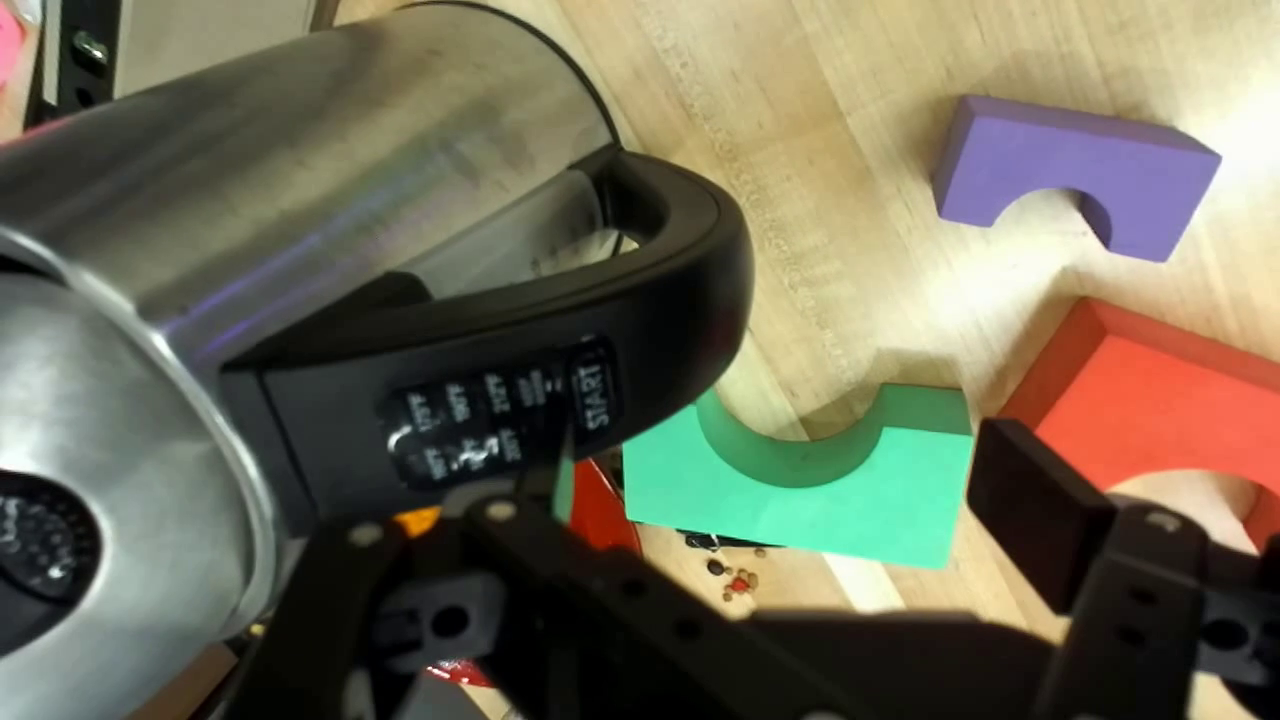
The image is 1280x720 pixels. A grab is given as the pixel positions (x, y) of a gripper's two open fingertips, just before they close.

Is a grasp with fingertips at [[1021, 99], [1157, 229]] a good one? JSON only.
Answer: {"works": false, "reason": "finger_hits_object"}

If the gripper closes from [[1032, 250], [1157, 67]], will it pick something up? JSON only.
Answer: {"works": true}

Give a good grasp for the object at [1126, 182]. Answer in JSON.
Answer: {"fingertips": [[1039, 237], [1136, 80]]}

